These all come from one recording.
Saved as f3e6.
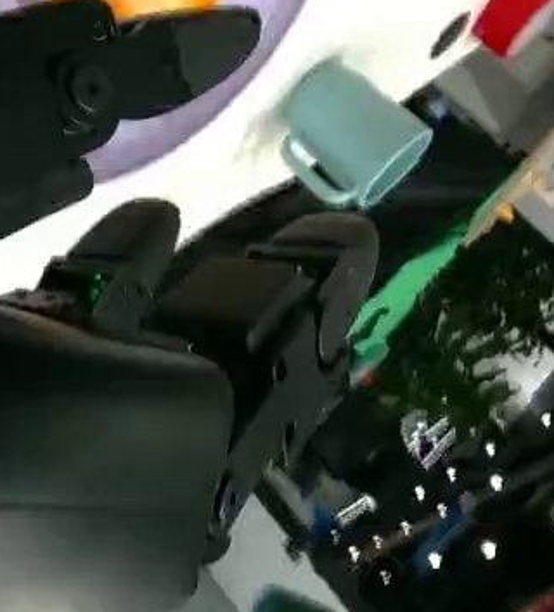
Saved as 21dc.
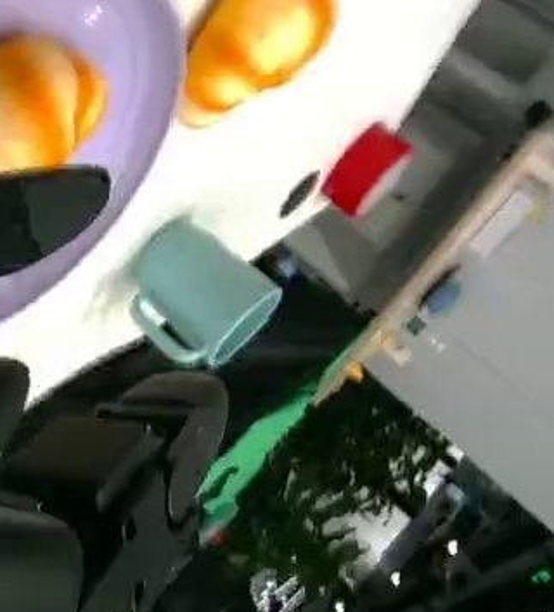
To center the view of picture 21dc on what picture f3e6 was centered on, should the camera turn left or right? left
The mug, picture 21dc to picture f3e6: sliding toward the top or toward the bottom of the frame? toward the top
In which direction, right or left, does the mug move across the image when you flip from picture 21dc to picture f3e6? right
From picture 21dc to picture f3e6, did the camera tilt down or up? down
